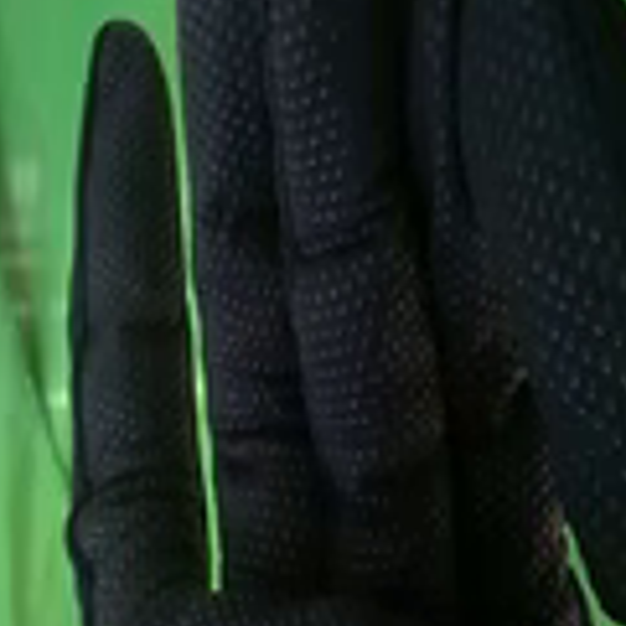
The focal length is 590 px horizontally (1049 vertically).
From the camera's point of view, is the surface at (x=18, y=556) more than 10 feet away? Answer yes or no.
no

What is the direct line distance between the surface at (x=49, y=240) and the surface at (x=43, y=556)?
1.3 feet

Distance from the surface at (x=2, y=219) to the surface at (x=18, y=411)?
0.7 feet

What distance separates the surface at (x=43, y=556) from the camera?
4.3 feet

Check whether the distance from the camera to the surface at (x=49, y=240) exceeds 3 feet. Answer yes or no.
yes

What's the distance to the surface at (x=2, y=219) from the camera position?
4.1 feet

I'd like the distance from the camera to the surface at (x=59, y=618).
4.4 feet

